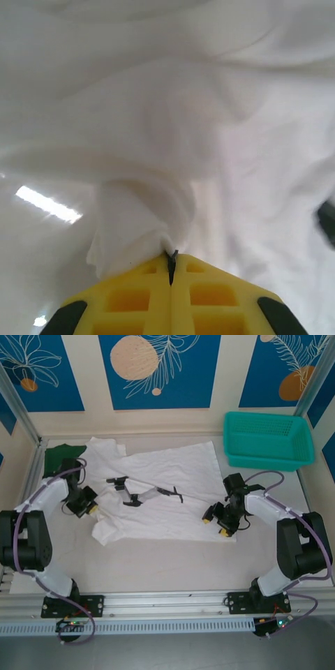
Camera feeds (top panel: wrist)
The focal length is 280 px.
> Gripper needs to face the white t-shirt at pixel (209, 140). What's the shift across and up/down?
2.0 cm right, 2.3 cm up.
> Going 14 cm along the direction the fingers point: short of the white t-shirt at pixel (209, 140) still? Yes or no?
No.
